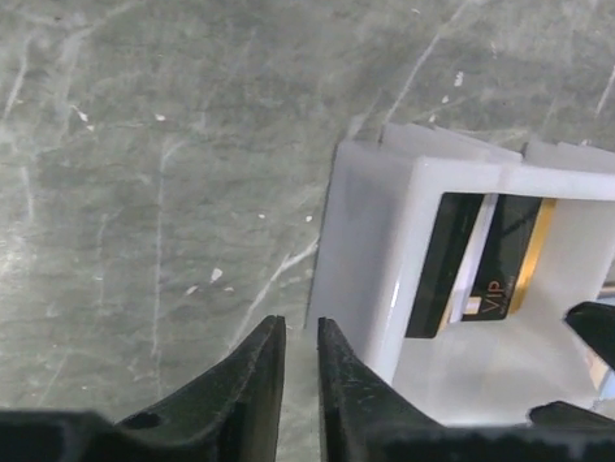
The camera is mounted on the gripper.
Query: Can you estimate how far point column 293, row 29 is from point column 169, row 16? Use inches. Just the number.
Result: 1.9
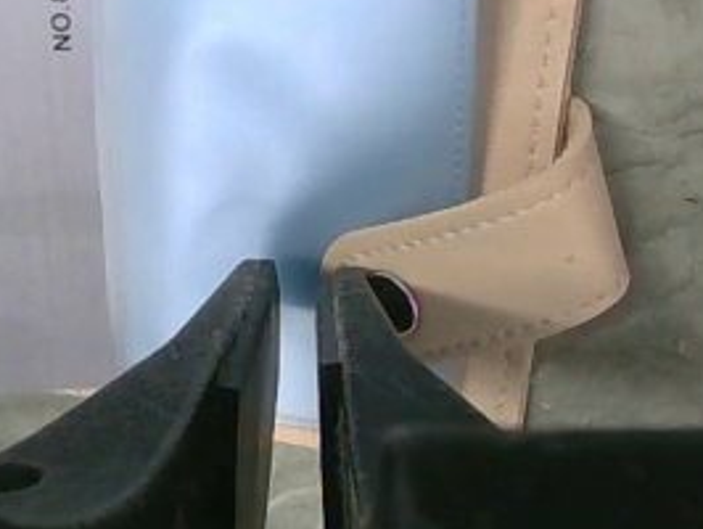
Query: Can you estimate how far point column 503, row 112 is from point column 416, row 1? Use inches. Just the number.
Result: 0.7
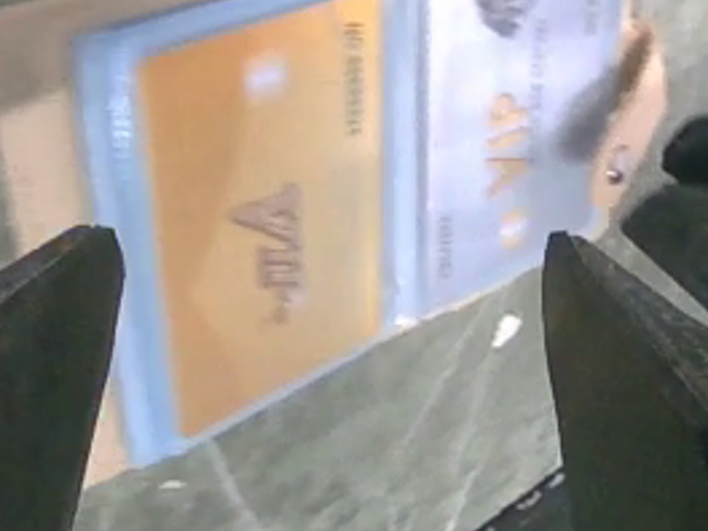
Query: Can you estimate how far point column 631, row 22 is from point column 135, row 358? Use inches. Just the number.
Result: 5.9
